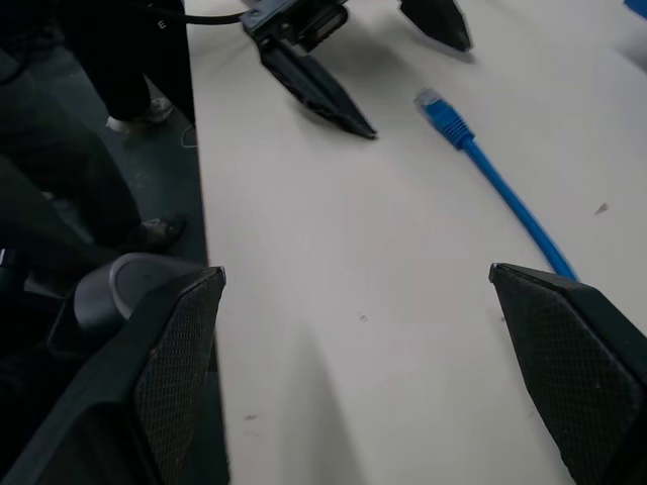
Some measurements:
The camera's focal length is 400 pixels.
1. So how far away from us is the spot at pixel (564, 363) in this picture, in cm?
7.1 cm.
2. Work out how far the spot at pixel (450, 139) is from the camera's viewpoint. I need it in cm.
20.3 cm.
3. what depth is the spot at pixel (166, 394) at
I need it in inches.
2.6 in.
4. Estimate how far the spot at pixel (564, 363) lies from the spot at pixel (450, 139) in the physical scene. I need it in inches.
6.0 in.
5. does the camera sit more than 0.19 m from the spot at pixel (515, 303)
No.
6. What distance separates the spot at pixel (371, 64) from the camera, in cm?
25.4 cm.
